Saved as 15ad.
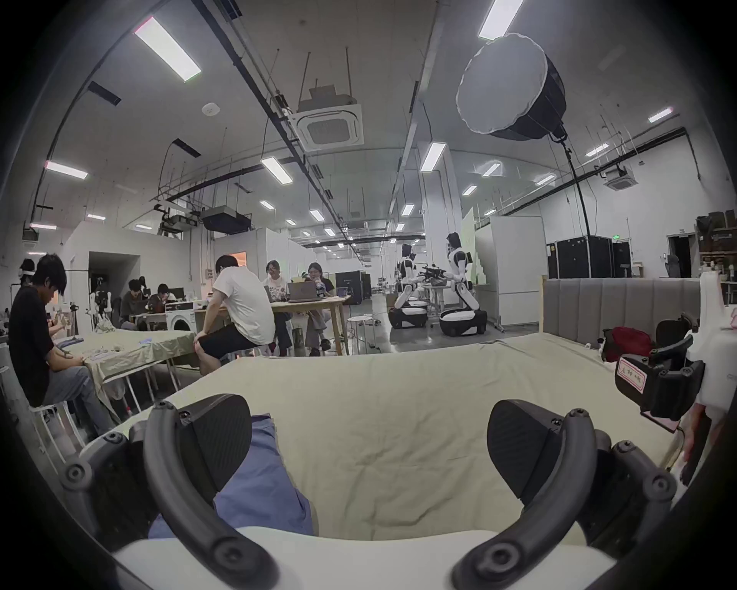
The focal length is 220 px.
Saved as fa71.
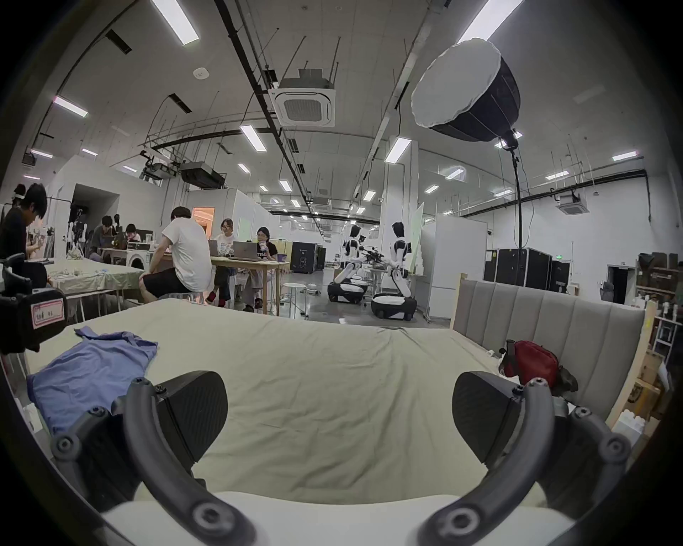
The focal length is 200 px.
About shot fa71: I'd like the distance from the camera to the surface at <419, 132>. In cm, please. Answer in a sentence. The surface at <419, 132> has a depth from the camera of 498 cm.
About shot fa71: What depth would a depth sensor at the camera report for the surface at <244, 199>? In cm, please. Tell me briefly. The surface at <244, 199> sits 703 cm from the camera.
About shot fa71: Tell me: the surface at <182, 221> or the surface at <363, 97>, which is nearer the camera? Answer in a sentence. Comparing how far the surface at <182, 221> and the surface at <363, 97> are from the camera, the nearer is the surface at <182, 221>.
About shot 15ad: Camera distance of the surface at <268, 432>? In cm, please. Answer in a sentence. The camera sees the surface at <268, 432> at a depth of 48 cm.
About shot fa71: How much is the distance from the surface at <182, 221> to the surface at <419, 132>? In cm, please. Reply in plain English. Straight-line distance, the surface at <182, 221> to the surface at <419, 132>: 654 cm.
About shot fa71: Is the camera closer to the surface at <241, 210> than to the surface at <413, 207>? Nope.
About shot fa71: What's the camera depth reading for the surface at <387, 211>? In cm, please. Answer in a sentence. Relative to the camera, the surface at <387, 211> sits at a depth of 599 cm.
